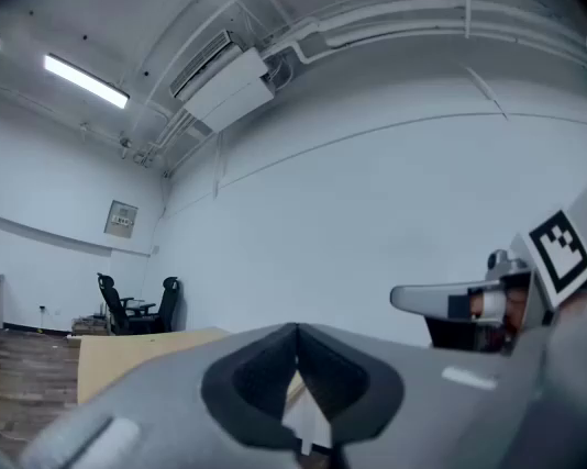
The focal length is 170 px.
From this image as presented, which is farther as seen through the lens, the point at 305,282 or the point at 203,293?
the point at 203,293

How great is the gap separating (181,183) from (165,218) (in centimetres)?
65.7

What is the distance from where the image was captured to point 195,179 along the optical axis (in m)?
2.076

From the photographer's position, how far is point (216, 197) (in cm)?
166.1

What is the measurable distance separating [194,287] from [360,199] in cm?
168.6

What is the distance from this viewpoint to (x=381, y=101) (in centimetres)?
96.6

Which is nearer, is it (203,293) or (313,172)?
(313,172)

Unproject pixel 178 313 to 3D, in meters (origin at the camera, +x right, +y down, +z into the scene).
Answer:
(-1.328, 0.905, 1.563)

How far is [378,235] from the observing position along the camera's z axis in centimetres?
79.7

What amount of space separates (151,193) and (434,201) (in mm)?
3627

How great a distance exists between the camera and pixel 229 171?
168.7 centimetres

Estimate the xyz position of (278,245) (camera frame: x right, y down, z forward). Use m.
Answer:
(-0.098, 0.073, 1.095)

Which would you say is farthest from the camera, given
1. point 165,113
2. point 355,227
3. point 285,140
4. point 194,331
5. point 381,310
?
point 165,113

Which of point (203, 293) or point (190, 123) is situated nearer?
point (203, 293)

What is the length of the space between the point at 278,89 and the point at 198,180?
148.6 centimetres

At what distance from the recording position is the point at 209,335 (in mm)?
995

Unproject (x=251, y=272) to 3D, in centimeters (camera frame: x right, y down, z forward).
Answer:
(-30.5, 27.7, 115.5)

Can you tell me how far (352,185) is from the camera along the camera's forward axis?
3.088 feet

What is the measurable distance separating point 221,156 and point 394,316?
2287 millimetres

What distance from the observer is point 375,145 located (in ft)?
3.026

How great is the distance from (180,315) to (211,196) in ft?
4.614

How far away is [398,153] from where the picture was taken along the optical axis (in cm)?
83.8

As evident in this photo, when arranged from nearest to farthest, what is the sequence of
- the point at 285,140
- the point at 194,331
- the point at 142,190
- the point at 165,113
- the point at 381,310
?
the point at 381,310
the point at 194,331
the point at 285,140
the point at 165,113
the point at 142,190
